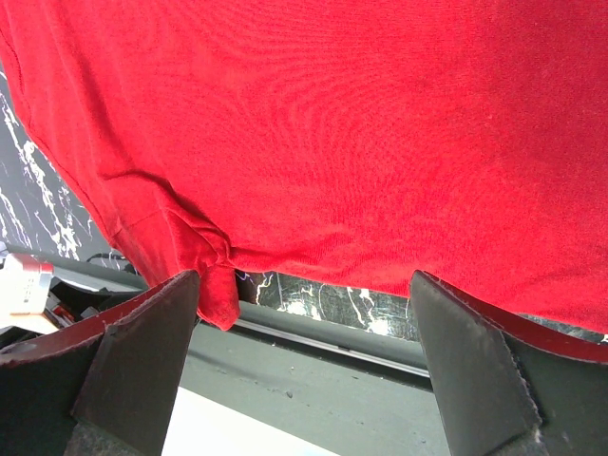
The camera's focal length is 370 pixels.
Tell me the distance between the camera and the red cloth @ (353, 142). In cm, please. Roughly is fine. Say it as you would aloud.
Twenty-three centimetres.
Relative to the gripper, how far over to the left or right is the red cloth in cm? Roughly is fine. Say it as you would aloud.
Right: three centimetres.
